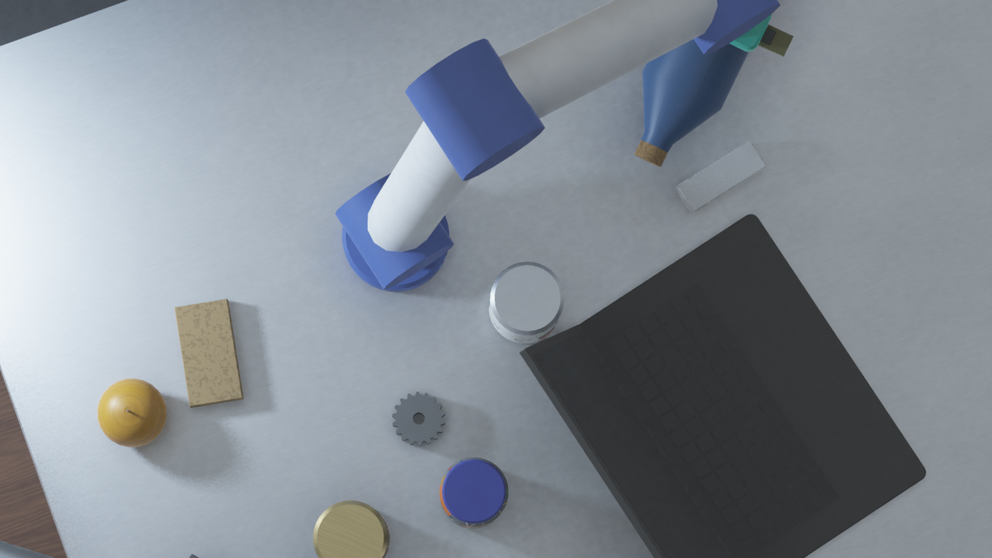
From the camera's point of view, is the can at (526, 302) more than 4 ft away?
1) No
2) Yes
2) Yes
Please report the distance between the lens and the jar at (473, 492).
1) 20.8 ft
2) 9.3 ft
3) 13.9 ft
4) 6.2 ft
2) 9.3 ft
The laptop at (725, 408) is how far from the camera?
1) 4.7 ft
2) 9.8 ft
3) 6.8 ft
4) 3.2 ft
2) 9.8 ft
Let me check the distance from the laptop at (725, 408) to the can at (526, 302).
1) 3.7 ft
2) 1.7 ft
3) 0.8 ft
4) 7.8 ft
3) 0.8 ft
Distance between the gear at (413, 409) and the jar at (473, 492) please
1) 0.5 ft
2) 0.3 ft
3) 1.8 ft
4) 1.0 ft
1) 0.5 ft
